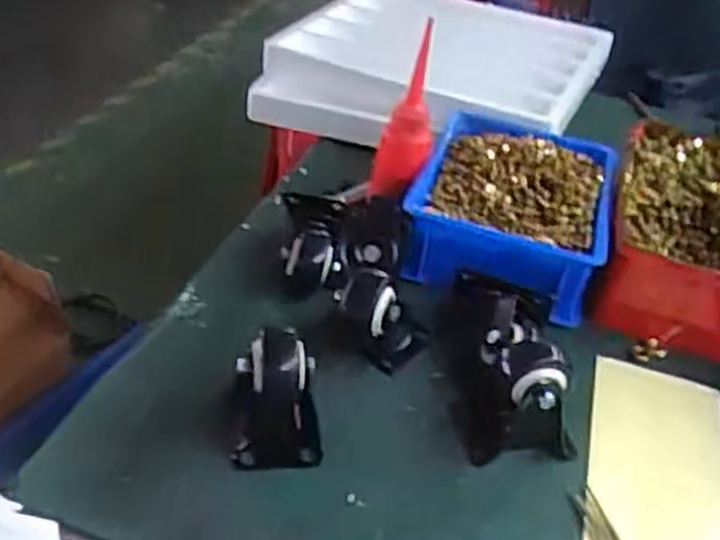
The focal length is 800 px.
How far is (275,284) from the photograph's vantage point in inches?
23.48

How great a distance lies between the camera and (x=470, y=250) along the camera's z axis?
60.8 cm

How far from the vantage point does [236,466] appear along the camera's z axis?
1.510 feet

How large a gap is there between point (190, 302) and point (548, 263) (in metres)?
0.258

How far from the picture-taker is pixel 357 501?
456 mm

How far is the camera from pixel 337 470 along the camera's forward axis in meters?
0.473

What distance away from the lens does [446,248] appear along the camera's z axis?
0.611 m

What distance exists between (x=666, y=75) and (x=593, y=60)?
1.520 ft

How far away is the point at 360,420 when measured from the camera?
1.661ft

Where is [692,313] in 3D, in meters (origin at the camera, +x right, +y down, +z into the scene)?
(0.242, 0.032, 0.594)

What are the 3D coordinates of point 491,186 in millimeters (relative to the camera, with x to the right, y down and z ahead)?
(108, -68, 664)

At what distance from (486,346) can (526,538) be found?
0.135 meters

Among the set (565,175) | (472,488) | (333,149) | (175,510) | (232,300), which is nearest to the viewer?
(175,510)

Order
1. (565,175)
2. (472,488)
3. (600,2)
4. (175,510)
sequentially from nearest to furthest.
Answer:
(175,510) < (472,488) < (565,175) < (600,2)

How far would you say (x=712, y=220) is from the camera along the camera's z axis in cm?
70.1

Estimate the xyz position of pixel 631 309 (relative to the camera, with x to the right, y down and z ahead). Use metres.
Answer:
(0.200, 0.029, 0.601)

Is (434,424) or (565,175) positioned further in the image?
(565,175)

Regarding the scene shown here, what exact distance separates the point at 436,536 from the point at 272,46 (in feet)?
1.844

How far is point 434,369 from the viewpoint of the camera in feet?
1.809

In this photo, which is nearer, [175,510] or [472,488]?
[175,510]

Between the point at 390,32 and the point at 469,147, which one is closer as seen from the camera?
the point at 469,147

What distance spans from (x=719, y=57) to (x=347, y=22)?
670 mm

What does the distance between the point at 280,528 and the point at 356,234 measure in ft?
0.823
